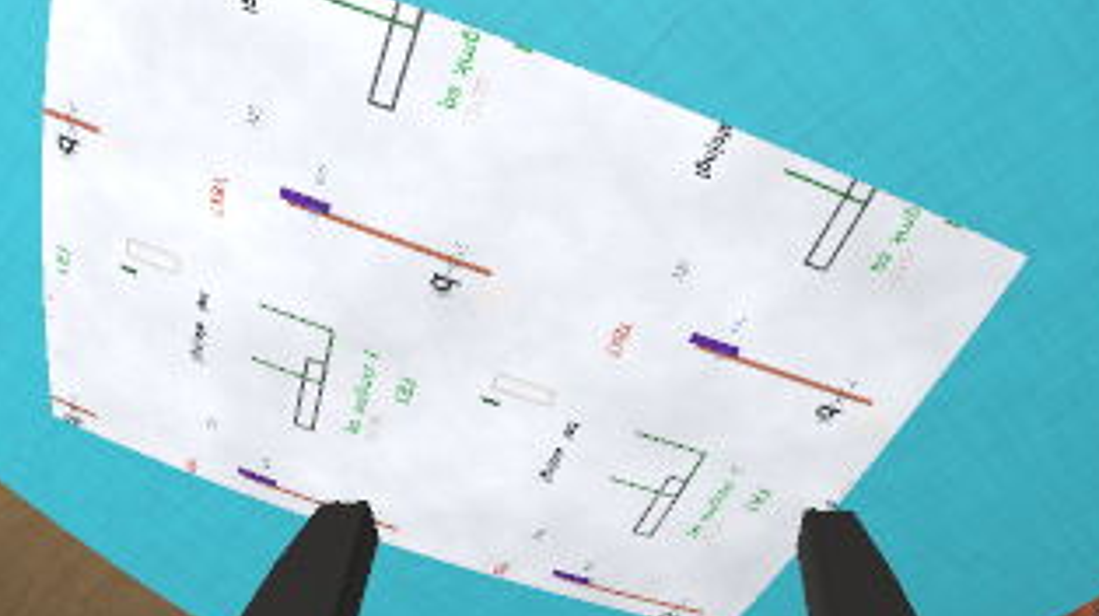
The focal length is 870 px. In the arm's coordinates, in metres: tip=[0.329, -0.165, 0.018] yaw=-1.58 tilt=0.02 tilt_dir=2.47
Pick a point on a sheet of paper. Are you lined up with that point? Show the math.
Sheet of paper: pixel (463, 281)
Spot straight below the gripper: (610, 221)
Error right in the image ≈ -0.044 m
Error up in the image ≈ -0.021 m
Image right, in the arm's axes = (cos(yaw), sin(yaw)) = (cos(-1.58), sin(-1.58)) = (-0.009, -1.000)
Image up, in the arm's axes = (-sin(yaw), cos(yaw)) = (1.000, -0.009)
Move = error right × image right + error up × image up = -0.044 × (-0.009, -1.000) + (-0.021) × (1.000, -0.009) = (-0.021, 0.044) m
Goal = tip + move = (0.329, -0.165) + (-0.021, 0.044) = (0.308, -0.121) m
Distance to move = √((-0.021)² + 0.044²) = 0.049 m
Lined up (within 0.02 m)? 0.049 ≥ 0.02, so no
